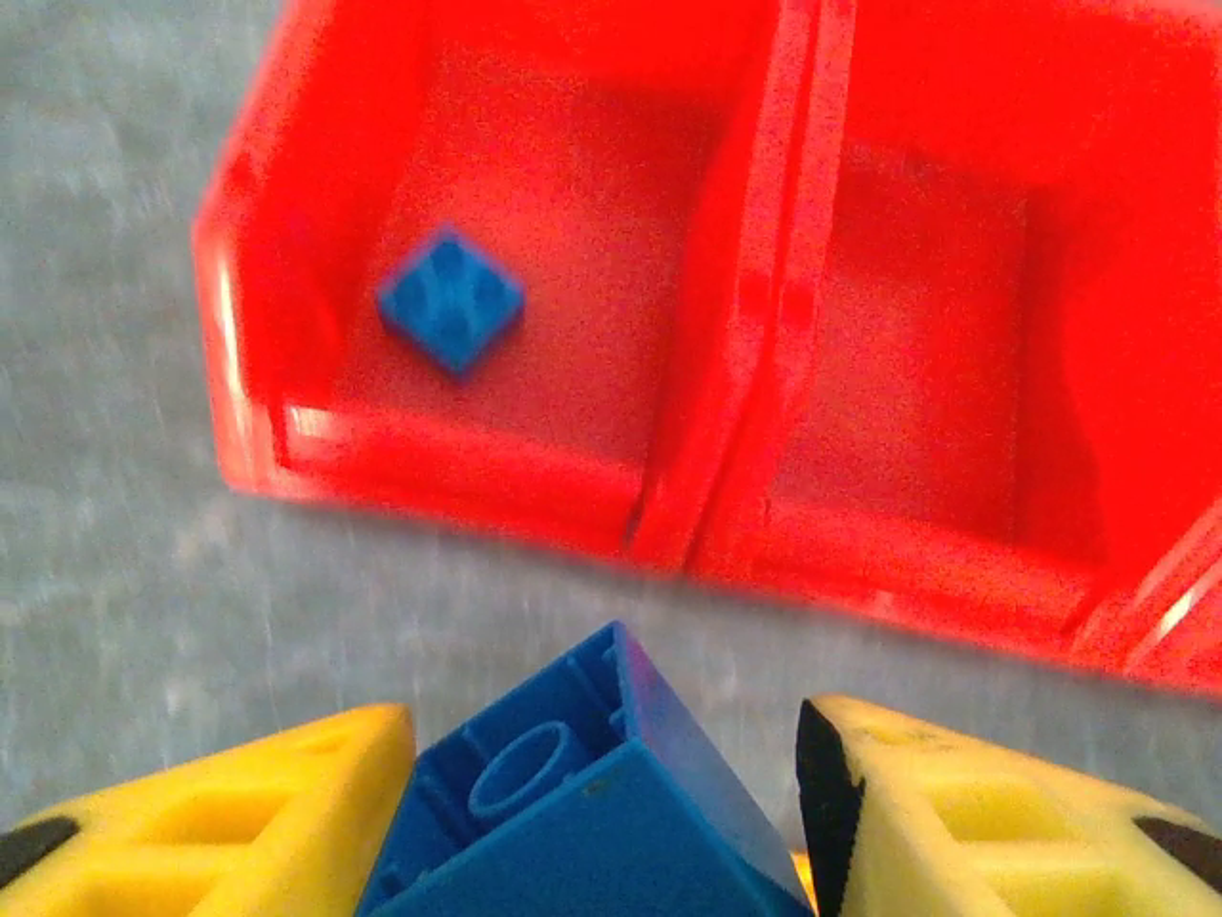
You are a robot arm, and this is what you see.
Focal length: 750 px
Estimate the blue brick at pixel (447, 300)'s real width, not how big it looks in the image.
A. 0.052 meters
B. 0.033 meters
B

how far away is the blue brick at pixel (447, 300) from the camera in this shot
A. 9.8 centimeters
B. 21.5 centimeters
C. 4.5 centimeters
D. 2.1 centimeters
B

